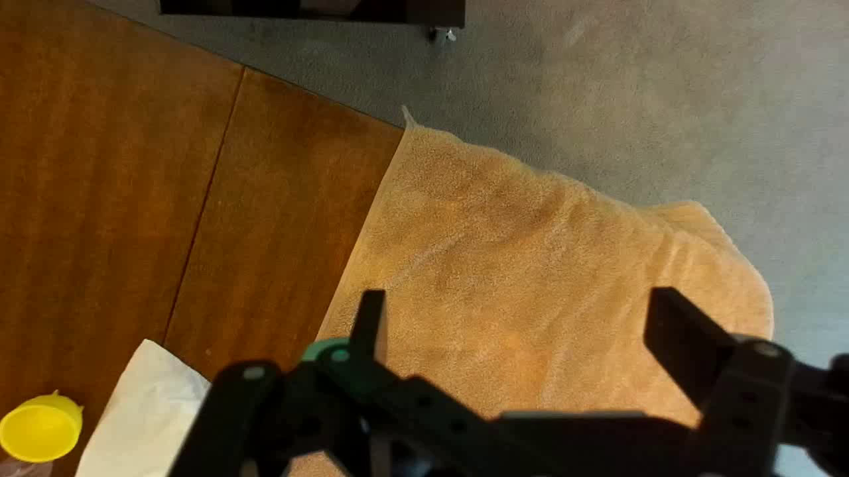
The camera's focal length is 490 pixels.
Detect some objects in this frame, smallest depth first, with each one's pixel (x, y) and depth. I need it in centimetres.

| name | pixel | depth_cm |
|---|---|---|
| yellow plastic cup | [44, 428] | 43.9 |
| white paper napkin | [146, 419] | 47.4 |
| orange towel | [510, 284] | 53.7 |

